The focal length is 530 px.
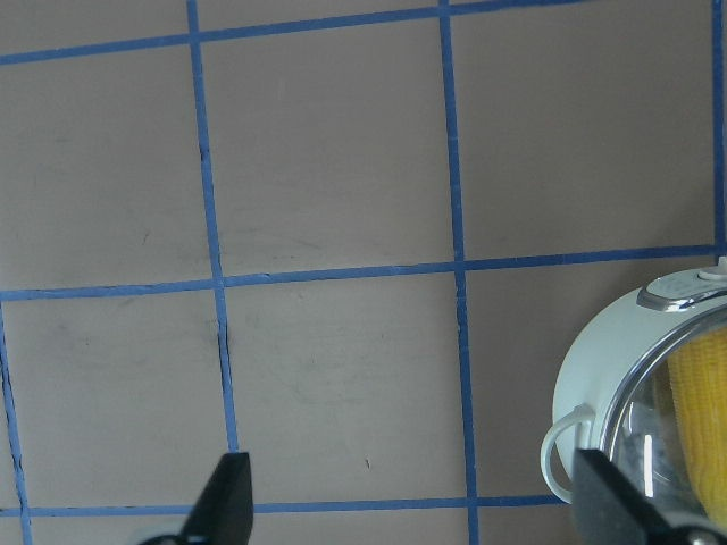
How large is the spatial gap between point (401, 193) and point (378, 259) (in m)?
0.067

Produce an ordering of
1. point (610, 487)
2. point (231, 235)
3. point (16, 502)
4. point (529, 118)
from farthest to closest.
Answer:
point (16, 502)
point (231, 235)
point (529, 118)
point (610, 487)

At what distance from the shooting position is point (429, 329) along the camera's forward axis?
1.688 feet

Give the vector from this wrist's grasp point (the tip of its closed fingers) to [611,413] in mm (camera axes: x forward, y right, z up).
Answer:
(214, 162, -43)

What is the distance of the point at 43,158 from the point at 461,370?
0.471 metres

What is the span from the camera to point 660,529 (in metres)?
0.109

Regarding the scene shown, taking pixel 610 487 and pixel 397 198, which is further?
pixel 397 198

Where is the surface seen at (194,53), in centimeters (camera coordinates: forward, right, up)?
(51.0, -16.9, 21.2)

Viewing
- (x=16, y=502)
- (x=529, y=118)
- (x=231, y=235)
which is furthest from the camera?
(x=16, y=502)

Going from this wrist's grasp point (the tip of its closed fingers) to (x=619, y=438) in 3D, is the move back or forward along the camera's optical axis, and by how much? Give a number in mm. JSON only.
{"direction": "forward", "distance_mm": 220}

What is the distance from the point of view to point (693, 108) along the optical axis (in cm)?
47.8

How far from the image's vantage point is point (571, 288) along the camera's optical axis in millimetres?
500

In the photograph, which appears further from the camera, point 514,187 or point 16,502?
point 16,502

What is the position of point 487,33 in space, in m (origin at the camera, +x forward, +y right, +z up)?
(0.486, 0.111, 0.221)

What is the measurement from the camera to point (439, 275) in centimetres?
51.0

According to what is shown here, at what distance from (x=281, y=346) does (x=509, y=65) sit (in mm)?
348

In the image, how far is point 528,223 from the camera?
0.499m

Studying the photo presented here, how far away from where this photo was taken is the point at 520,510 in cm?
52.2

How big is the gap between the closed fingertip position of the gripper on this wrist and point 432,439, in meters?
0.383

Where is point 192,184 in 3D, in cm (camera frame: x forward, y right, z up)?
(52.1, -17.4, 8.6)

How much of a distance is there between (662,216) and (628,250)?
0.143 feet

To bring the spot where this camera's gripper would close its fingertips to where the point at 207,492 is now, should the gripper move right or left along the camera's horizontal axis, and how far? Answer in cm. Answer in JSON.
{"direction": "left", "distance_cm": 5.0}

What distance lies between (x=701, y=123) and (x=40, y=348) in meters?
0.687

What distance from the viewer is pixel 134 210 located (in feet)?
1.733

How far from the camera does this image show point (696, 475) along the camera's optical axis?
0.436 m

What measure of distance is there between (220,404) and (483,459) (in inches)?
10.64
